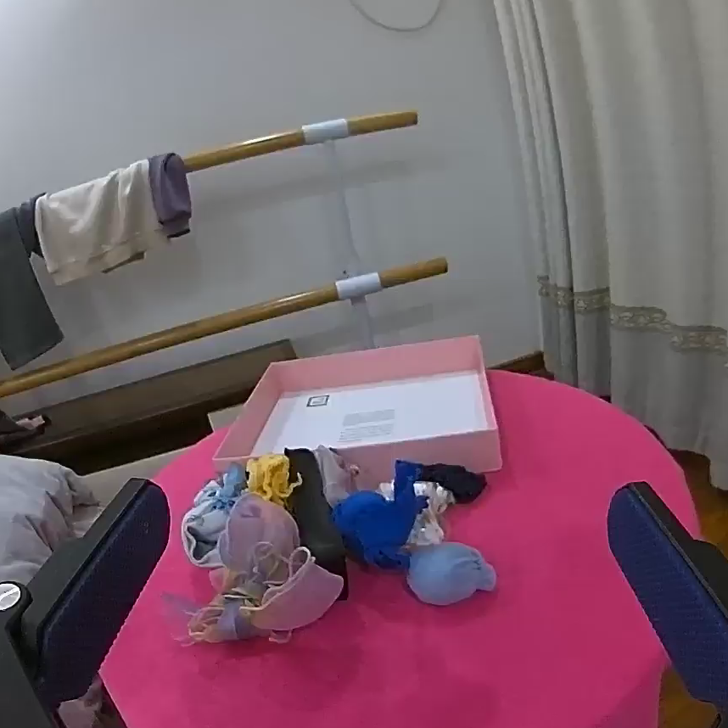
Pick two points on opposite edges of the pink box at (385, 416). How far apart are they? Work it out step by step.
True span ≈ 31.1 cm
Edges: (224, 438), (491, 402)
Span in pixels = √((491 − 224)² + (438 − 402)²) = 269 px
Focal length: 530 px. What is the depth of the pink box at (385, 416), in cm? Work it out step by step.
Depth = focal length × true span ÷ span in pixels = 530 × 31.1 ÷ 269 = 61.3 cm
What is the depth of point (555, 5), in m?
1.322
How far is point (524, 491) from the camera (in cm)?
45.3
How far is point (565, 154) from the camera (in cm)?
149.8
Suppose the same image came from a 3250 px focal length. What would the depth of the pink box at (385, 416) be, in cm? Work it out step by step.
Depth = focal length × true span ÷ span in pixels = 3250 × 31.1 ÷ 269 = 375.7 cm
